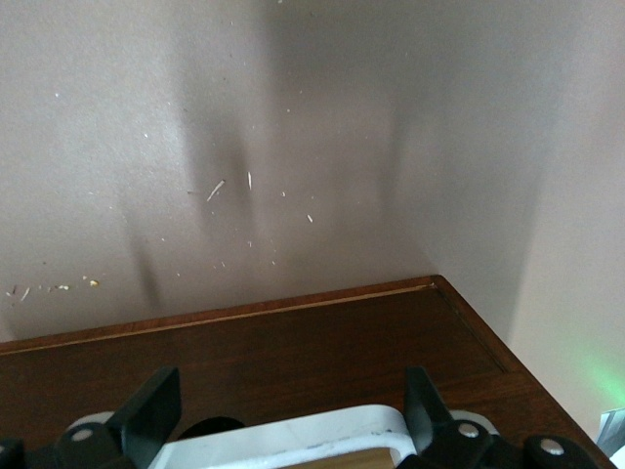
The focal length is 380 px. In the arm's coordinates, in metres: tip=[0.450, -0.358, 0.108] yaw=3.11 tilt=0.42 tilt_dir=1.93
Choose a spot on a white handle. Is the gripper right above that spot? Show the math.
White handle: at (294, 441)
Going straight down, the gripper lands at: (291, 381)
Error right in the image ~ -0.003 m
Error up in the image ~ 0.004 m
Image right, in the arm's axes = (cos(yaw), sin(yaw)) = (cos(3.11), sin(3.11)) = (-1.000, 0.032)
Image up, in the arm's axes = (-sin(yaw), cos(yaw)) = (-0.032, -1.000)
Move = error right * image right + error up * image up = -0.003 * (-1.000, 0.032) + 0.004 * (-0.032, -1.000) = (0.003, -0.004) m
New position = tip + move = (0.450, -0.358) + (0.003, -0.004) = (0.453, -0.362) m
Length of the move = sqrt(0.003**2 + (-0.004)**2) = 0.005 m
Lined up (within 0.02 m)? 0.005 < 0.02, so yes
